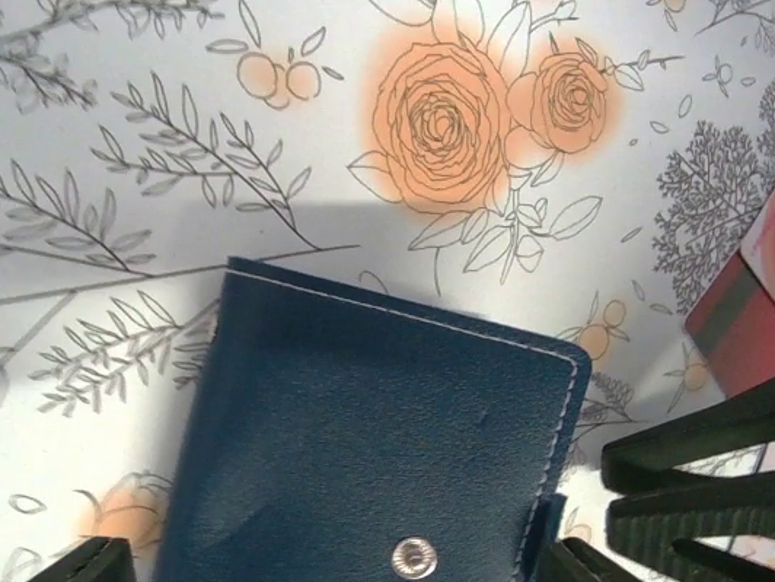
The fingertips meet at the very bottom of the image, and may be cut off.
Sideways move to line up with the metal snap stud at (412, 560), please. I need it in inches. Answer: Right by 0.6in
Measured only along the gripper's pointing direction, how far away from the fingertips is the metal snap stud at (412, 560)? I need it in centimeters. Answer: 2.9cm
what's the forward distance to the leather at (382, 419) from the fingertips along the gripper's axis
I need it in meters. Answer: 0.039m
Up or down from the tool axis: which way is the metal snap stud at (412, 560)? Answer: Down
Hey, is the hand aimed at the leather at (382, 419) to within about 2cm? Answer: Yes
